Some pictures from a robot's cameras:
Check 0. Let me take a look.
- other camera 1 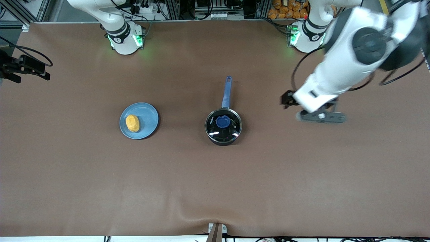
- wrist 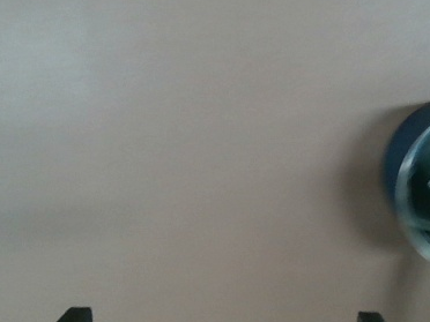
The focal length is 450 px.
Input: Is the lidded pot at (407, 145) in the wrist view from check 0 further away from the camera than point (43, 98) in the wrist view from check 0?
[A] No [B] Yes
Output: [A] No
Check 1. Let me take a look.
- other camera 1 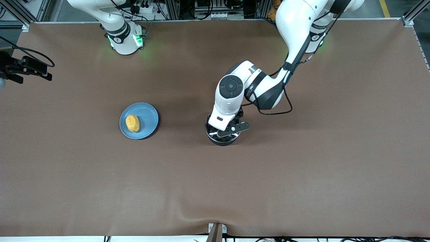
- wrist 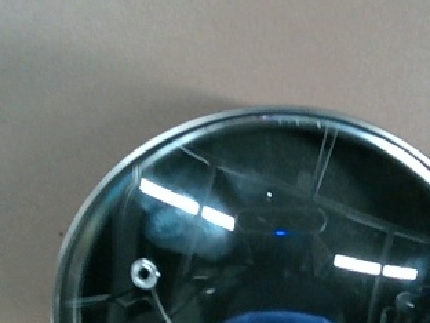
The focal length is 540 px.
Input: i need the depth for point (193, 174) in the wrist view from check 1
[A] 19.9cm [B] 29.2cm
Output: [A] 19.9cm
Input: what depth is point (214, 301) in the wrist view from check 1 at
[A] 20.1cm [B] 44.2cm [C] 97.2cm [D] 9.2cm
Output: [A] 20.1cm
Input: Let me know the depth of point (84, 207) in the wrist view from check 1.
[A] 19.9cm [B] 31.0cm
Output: [A] 19.9cm
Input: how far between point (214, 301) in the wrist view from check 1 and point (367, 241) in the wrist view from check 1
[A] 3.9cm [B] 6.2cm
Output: [B] 6.2cm
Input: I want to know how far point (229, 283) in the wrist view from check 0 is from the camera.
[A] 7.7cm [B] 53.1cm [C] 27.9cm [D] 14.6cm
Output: [B] 53.1cm
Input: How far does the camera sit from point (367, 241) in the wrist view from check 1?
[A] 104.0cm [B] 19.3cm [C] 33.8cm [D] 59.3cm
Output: [B] 19.3cm
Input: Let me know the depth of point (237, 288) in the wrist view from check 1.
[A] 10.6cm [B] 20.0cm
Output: [B] 20.0cm
